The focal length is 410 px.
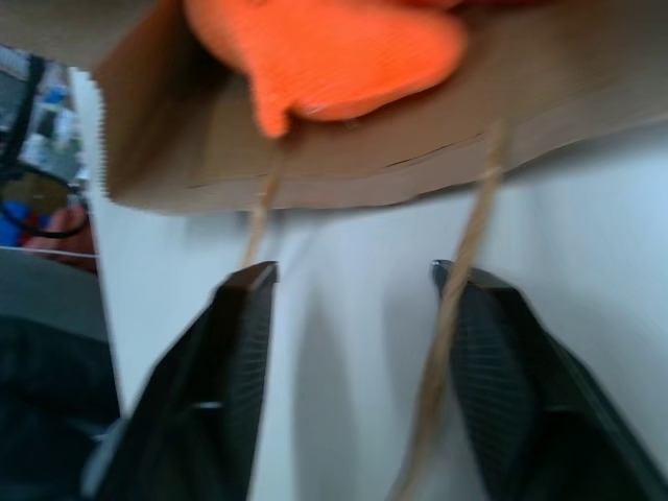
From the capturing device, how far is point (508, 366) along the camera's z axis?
66 mm

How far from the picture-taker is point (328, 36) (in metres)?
0.111

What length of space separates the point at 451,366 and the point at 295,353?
55 millimetres

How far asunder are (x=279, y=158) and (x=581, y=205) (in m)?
0.089

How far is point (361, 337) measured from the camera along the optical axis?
0.118 meters

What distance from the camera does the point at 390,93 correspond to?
0.113 metres

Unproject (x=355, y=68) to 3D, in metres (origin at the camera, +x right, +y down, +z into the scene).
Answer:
(0.007, -0.050, 0.112)

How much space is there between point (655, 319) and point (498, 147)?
50 mm

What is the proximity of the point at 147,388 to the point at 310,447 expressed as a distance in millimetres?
65

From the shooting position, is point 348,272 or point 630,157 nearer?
point 630,157

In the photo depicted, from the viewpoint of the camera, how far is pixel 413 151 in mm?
117

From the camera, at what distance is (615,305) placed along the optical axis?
87 millimetres

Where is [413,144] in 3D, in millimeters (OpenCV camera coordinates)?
(25, -30, 118)

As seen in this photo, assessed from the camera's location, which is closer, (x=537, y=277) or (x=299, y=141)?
(x=537, y=277)

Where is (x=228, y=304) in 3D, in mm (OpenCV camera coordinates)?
(-18, 10, 75)

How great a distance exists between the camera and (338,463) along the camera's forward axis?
10.8cm

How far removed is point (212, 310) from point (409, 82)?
80 mm

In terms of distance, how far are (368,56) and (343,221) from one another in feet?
0.166

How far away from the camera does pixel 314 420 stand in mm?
118

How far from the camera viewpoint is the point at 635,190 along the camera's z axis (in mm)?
92
